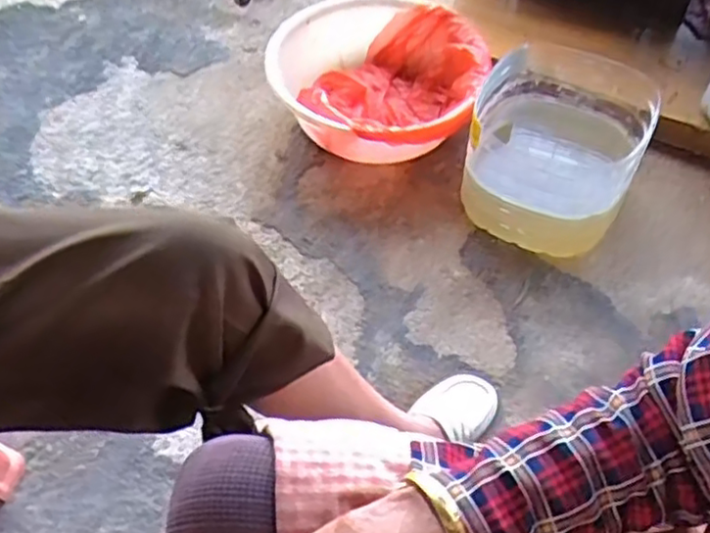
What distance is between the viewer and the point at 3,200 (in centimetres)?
113.0

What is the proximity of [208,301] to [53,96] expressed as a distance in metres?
0.926

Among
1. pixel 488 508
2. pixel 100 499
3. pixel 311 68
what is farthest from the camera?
pixel 311 68

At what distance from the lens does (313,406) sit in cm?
68.2

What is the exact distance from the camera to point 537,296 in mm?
999

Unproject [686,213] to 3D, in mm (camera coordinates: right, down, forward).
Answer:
(519, -84, 1057)

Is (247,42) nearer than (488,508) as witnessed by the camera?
No

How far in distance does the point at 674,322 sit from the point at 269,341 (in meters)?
0.644

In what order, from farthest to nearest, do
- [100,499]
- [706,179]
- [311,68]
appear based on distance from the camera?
1. [311,68]
2. [706,179]
3. [100,499]

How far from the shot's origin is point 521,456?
1.237ft

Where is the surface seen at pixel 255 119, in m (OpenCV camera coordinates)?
(-0.181, -0.268, 1.256)

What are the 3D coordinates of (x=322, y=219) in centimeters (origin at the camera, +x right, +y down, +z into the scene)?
(-5.2, -7.5, 110.8)

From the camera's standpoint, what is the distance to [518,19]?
1.219m

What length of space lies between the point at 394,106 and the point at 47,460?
77.5 cm

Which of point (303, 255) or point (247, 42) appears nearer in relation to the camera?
point (303, 255)

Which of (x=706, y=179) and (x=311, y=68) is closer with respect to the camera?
(x=706, y=179)

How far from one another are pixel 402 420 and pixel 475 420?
121mm

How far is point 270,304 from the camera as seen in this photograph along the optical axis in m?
0.565

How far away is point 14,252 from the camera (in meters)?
0.504

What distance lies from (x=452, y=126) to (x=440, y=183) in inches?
4.18

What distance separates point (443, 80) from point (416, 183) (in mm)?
212

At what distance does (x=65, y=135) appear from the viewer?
122.0cm

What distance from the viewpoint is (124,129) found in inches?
47.63
